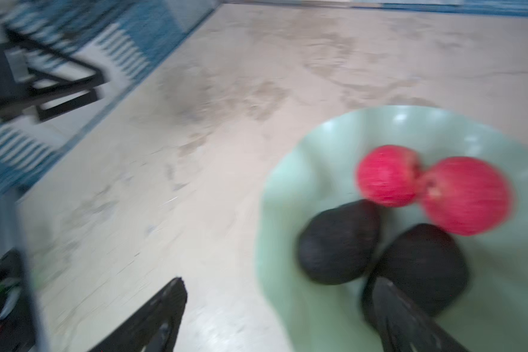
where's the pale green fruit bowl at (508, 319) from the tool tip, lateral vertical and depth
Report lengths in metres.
right: 0.156 m, down: 0.054 m, forward: 0.018 m
